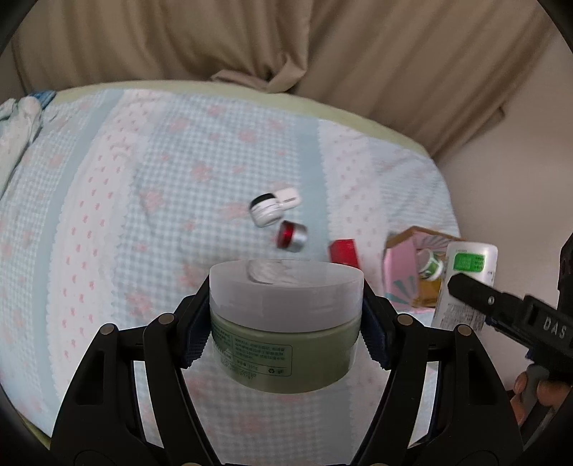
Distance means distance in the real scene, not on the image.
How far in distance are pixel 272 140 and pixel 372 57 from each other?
468mm

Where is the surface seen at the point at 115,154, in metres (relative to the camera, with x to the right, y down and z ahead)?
(-0.373, -0.148, 0.357)

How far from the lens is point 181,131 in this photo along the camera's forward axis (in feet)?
1.426

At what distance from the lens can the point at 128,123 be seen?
396 millimetres

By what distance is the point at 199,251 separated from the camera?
352mm

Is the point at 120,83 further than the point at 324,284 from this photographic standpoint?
Yes

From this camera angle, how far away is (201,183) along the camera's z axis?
403mm

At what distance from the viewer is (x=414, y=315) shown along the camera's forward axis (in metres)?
0.431

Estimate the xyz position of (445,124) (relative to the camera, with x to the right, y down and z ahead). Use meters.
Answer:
(0.724, -0.442, 0.729)

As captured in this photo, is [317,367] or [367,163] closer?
[317,367]

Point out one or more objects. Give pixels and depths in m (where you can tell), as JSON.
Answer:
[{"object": "red-topped silver jar", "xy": [292, 236], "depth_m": 0.383}, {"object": "squat green jar", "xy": [284, 340], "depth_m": 0.069}, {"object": "black lid", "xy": [263, 198], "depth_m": 0.383}, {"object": "small white case", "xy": [288, 198], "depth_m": 0.438}, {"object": "green label", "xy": [467, 261]}, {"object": "bedspread", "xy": [107, 215], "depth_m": 0.311}]

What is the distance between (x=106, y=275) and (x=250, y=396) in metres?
0.313

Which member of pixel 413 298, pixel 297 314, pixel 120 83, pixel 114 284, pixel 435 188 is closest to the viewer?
pixel 297 314

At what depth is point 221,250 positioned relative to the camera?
0.366m

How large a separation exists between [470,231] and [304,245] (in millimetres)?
844

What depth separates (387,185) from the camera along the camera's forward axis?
0.576 metres

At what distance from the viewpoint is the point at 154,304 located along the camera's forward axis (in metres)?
0.289

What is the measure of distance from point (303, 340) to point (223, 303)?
0.033 meters
